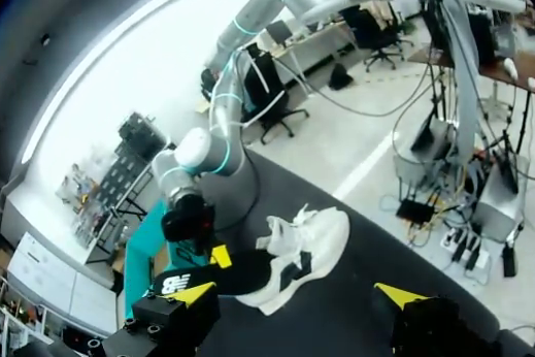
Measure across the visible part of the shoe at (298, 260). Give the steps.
Actual span ≈ 16.3 cm
Endpoints: (256, 241), (328, 274)
Apparent span = √((328 - 256)² + (274 - 241)²) = 79 px
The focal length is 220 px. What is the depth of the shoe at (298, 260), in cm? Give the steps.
Distance from the camera = focal length · actual span / apparent span = 220 · 16.3 / 79 = 45.4 cm
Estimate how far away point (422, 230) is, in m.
0.987
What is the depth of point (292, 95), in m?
3.213
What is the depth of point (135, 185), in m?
2.251
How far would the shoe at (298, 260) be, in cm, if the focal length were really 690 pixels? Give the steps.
Distance from the camera = focal length · actual span / apparent span = 690 · 16.3 / 79 = 142.4 cm
